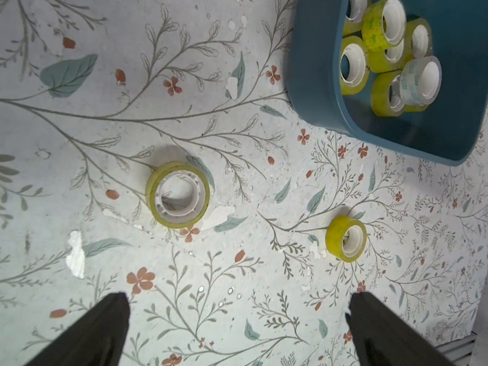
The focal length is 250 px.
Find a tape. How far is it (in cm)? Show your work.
Pixel: (176, 185)
Endpoints: (163, 164), (193, 224)
Apparent size = sqrt((193 - 163)^2 + (224 - 164)^2) = 67 px
Physical size ≈ 4.6 cm
Depth = focal length * physical size / apparent size = 250 * 4.6 / 67 = 17.2 cm
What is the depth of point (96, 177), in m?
0.16
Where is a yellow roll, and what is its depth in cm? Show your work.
Pixel: (346, 236)
Endpoints: (336, 256), (355, 219)
Apparent size = sqrt((355 - 336)^2 + (256 - 219)^2) = 42 px
Physical size ≈ 4.5 cm
Depth = focal length * physical size / apparent size = 250 * 4.5 / 42 = 26.8 cm
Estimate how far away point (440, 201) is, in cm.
41.5
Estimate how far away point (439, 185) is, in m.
0.41
